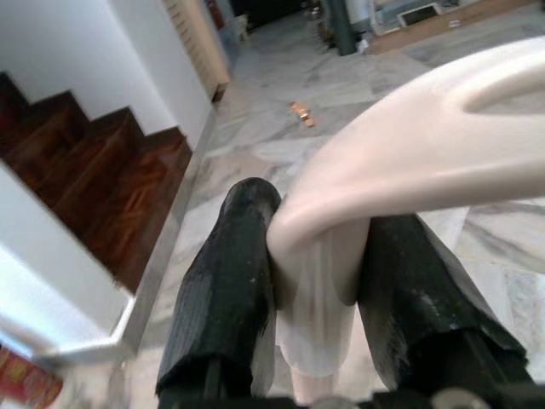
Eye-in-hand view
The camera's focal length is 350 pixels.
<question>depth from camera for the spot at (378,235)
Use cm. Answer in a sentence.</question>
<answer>The distance between the lens and the spot at (378,235) is 7.0 cm.</answer>
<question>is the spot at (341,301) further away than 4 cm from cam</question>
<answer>Yep.</answer>
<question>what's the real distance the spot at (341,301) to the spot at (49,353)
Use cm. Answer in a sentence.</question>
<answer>The direct distance between the spot at (341,301) and the spot at (49,353) works out to 124.3 cm.</answer>
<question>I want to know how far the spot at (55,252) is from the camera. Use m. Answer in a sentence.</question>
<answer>Measured from the camera, the spot at (55,252) is 0.868 m away.</answer>
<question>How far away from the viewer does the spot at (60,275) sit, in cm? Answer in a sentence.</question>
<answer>The z-distance from the camera to the spot at (60,275) is 86.3 cm.</answer>
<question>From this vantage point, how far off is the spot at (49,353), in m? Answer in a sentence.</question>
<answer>Measured from the camera, the spot at (49,353) is 1.023 m away.</answer>
